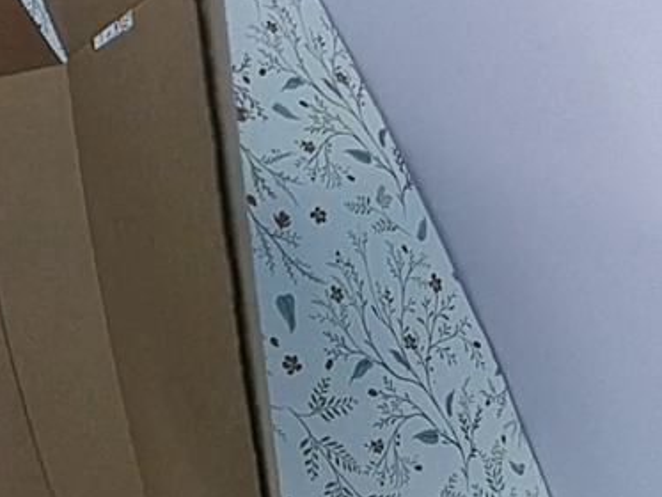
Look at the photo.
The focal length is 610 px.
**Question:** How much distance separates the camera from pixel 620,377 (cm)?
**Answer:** 52.1 cm

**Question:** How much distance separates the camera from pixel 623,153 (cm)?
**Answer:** 46.7 cm

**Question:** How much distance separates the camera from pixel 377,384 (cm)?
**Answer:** 52.7 cm

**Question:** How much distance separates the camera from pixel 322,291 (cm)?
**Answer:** 52.5 cm

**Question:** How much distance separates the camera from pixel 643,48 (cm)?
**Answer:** 42.7 cm

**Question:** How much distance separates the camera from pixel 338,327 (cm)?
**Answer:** 52.3 cm

